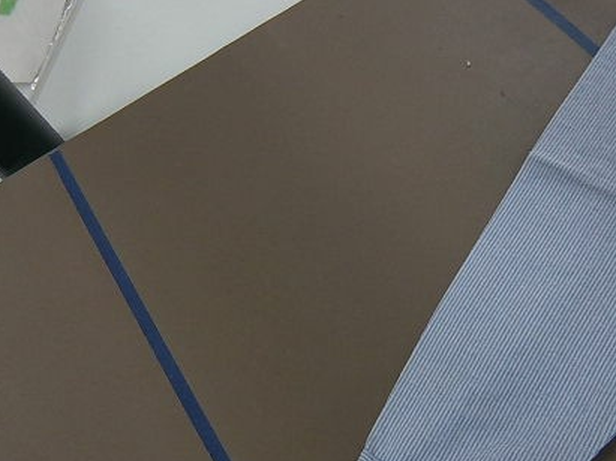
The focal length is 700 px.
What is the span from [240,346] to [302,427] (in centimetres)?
7.3

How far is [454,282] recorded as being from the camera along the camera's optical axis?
477 mm

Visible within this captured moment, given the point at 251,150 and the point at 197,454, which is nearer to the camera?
the point at 197,454

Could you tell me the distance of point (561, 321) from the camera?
0.45 m

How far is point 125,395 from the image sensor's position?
0.49m

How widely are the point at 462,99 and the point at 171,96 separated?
0.794 ft

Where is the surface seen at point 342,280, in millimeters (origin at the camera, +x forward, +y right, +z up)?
(495, 25, -36)

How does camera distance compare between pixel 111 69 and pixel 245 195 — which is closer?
pixel 245 195

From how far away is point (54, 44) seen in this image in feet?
2.64

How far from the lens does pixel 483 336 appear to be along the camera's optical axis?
45.3 centimetres

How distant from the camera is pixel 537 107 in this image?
52.9 centimetres

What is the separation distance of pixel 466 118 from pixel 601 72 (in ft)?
0.36

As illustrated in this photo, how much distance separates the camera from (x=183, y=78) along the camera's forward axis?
0.61 metres

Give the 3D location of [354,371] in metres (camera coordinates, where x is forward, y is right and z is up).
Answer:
(0.463, 0.031, -0.095)

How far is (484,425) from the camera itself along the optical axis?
0.43 metres

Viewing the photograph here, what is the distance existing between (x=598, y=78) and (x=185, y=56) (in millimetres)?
429

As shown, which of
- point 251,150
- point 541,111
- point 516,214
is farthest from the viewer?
point 251,150

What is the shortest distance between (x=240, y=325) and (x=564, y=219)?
0.24 m

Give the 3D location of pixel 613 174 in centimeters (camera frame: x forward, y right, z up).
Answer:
(48.9, 21.9, 4.0)

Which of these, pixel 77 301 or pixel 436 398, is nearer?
pixel 436 398

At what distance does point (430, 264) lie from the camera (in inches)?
19.19

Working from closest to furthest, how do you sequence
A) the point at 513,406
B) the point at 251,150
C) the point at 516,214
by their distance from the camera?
the point at 513,406 < the point at 516,214 < the point at 251,150

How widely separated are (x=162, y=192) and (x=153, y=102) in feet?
0.30
